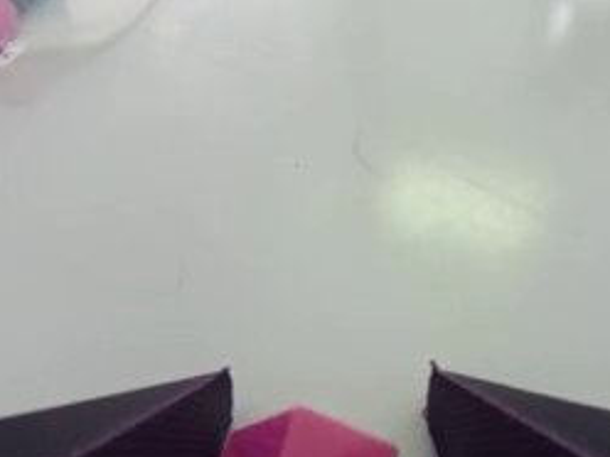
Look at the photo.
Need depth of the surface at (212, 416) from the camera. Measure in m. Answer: 0.093m
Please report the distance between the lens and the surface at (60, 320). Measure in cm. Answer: 13.6cm
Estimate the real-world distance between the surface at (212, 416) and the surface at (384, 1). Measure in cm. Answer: 18.9cm
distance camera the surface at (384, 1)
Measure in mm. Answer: 221mm
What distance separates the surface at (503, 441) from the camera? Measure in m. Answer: 0.071m
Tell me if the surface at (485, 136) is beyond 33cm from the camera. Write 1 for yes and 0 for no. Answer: 0
